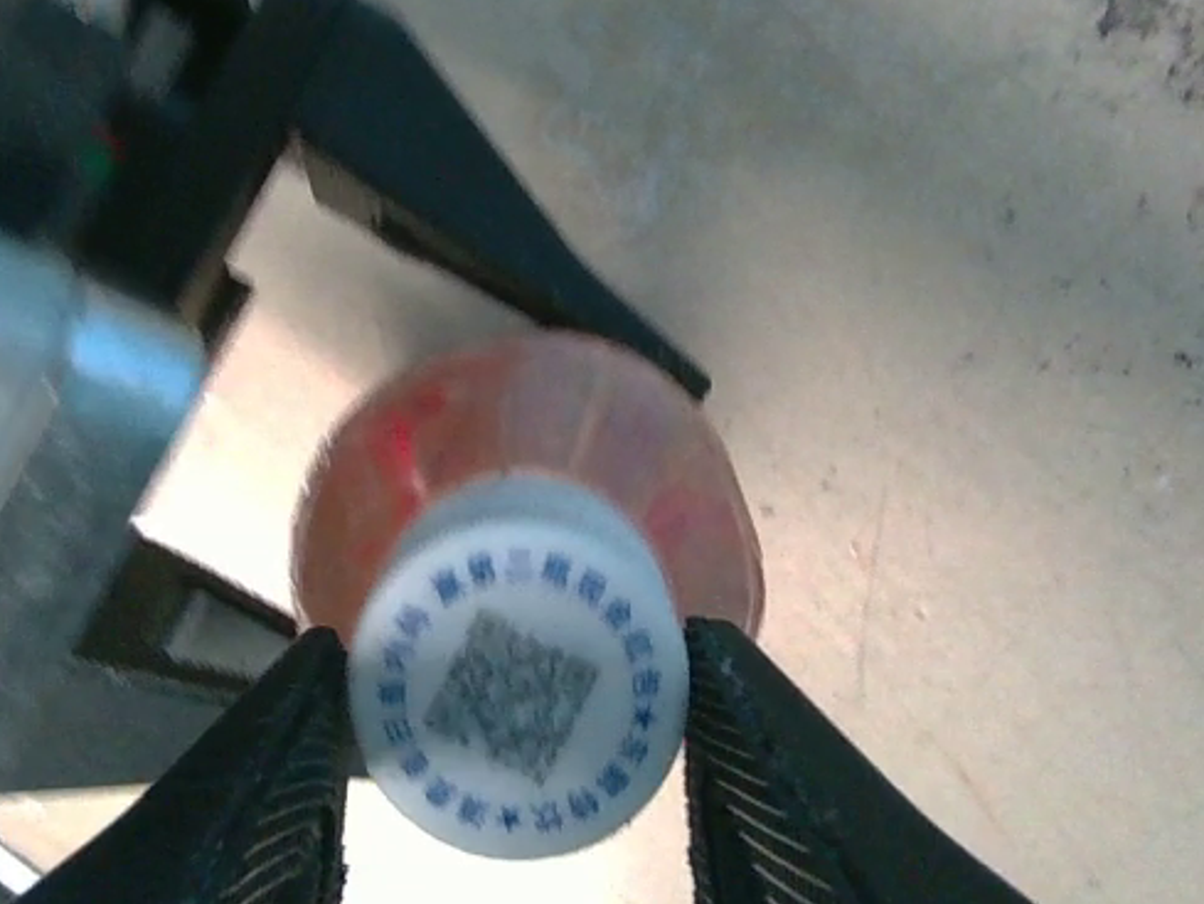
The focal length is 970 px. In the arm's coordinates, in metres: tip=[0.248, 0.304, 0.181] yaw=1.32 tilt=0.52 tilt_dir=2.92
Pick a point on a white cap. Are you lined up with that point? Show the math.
White cap: at (518, 646)
Going straight down, the gripper lands at: (519, 675)
Gap right in the picture ≈ 0.000 m
Gap up in the picture ≈ 0.005 m
Picture right, in the arm's axes = (cos(yaw), sin(yaw)) = (cos(1.32), sin(1.32)) = (0.248, 0.969)
Picture up, in the arm's axes = (-sin(yaw), cos(yaw)) = (-0.969, 0.248)
Move = gap right × picture right + gap up × picture up = 0.000 × (0.248, 0.969) + 0.005 × (-0.969, 0.248) = (-0.005, 0.001) m
Goal = tip + move = (0.248, 0.304) + (-0.005, 0.001) = (0.243, 0.305) m
Length of the move = √((-0.005)² + 0.001²) = 0.005 m
Lined up (within 0.02 m)? 0.005 < 0.02, so yes
